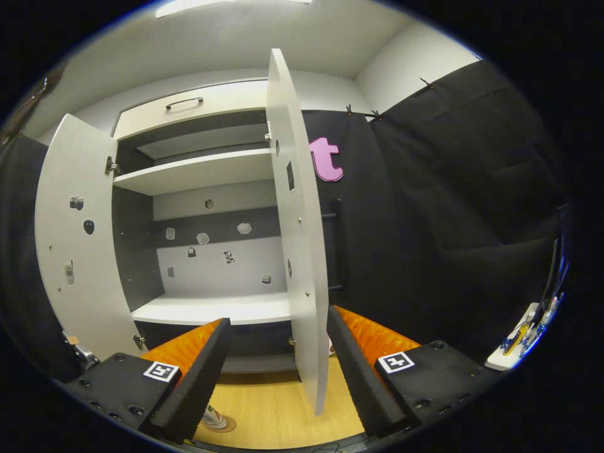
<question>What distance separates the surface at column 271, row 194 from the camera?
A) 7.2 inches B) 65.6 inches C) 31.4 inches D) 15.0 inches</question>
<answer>C)</answer>
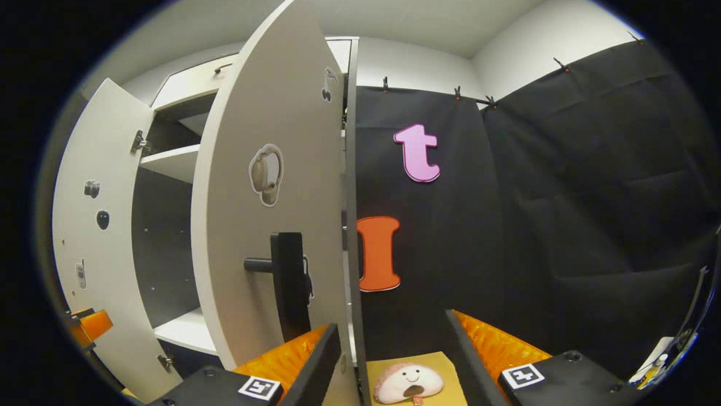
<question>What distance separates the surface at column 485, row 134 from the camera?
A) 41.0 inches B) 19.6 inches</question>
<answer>A)</answer>
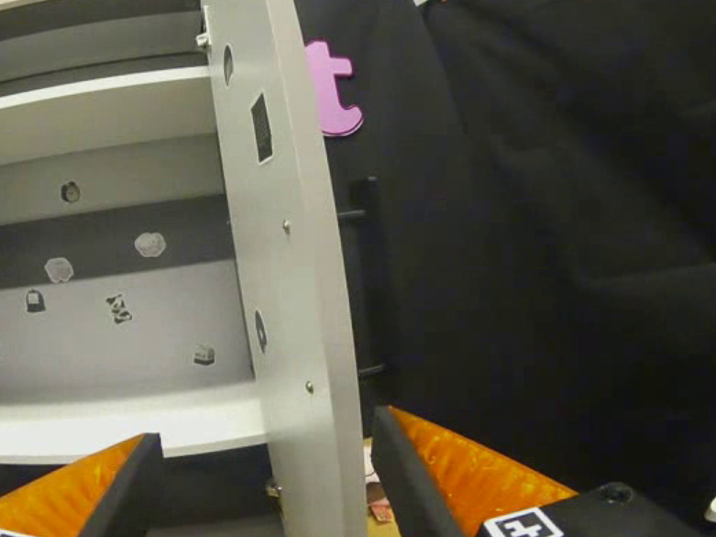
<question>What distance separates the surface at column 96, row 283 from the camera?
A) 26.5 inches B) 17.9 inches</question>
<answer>A)</answer>
